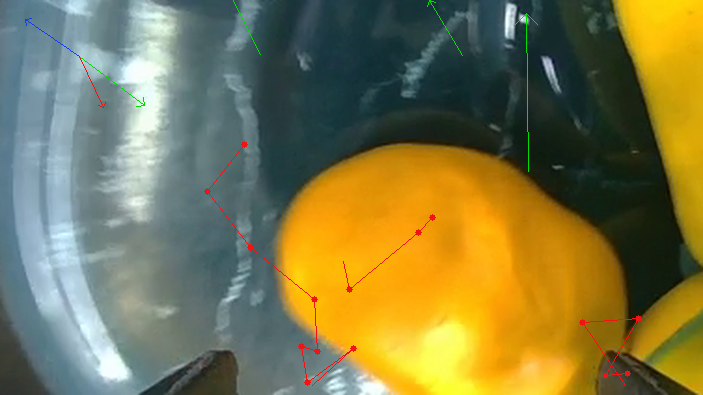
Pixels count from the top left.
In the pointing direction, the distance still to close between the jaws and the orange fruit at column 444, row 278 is 22 mm.
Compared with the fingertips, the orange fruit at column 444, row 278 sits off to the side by 7 mm right.
